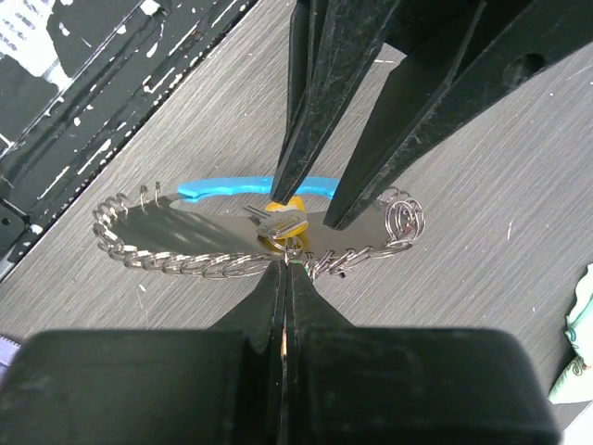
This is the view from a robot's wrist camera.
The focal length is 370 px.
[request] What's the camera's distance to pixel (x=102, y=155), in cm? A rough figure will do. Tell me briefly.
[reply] 32 centimeters from the camera.
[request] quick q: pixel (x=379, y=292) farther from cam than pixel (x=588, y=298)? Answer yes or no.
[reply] no
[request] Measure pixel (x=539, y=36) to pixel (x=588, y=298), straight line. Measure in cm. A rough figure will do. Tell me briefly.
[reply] About 53 centimeters apart.
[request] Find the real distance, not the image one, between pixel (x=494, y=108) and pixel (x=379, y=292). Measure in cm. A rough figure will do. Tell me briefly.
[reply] Close to 24 centimeters.
